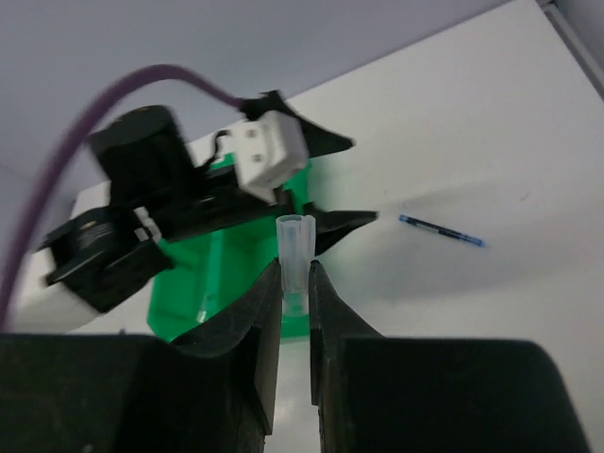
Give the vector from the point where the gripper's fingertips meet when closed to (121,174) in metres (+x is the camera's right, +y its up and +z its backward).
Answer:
(-0.137, 0.057, -0.129)

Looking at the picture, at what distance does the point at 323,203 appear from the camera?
0.589 metres

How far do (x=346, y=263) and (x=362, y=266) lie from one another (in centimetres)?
2.5

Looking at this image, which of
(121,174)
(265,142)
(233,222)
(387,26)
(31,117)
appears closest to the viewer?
(265,142)

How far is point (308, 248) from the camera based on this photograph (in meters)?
0.144

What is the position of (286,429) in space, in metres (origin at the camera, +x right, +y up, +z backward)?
(-0.029, -0.254, -0.453)

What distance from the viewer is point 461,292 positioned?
1.421ft

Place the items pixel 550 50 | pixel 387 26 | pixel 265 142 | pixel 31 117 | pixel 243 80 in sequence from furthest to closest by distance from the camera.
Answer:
pixel 31 117 > pixel 243 80 > pixel 387 26 > pixel 550 50 > pixel 265 142

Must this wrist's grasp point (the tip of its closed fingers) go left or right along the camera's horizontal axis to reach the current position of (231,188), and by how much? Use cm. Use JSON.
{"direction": "left", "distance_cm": 6.3}

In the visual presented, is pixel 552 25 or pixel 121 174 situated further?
pixel 552 25

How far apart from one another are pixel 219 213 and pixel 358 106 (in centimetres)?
41.4

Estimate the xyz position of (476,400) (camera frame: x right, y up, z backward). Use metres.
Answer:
(0.014, -0.015, -0.030)

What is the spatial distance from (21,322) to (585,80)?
66.6cm

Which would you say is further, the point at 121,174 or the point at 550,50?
the point at 550,50

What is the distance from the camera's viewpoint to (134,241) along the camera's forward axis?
0.997ft

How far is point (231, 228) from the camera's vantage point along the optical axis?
559 mm

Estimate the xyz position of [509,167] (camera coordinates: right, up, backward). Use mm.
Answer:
(257, 73, -475)

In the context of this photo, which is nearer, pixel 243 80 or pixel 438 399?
pixel 438 399

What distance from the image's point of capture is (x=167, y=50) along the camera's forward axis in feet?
2.131

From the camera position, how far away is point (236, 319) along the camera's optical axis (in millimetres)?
88

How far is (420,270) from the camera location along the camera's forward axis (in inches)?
18.41

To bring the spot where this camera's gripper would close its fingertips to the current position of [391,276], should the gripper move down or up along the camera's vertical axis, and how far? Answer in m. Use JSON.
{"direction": "down", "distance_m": 0.050}

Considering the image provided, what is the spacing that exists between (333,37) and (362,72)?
83 millimetres

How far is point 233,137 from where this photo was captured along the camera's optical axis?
26.5 cm

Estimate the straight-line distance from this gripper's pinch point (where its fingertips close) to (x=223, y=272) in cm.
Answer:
39.2

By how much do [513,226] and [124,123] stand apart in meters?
0.424

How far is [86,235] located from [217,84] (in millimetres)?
503
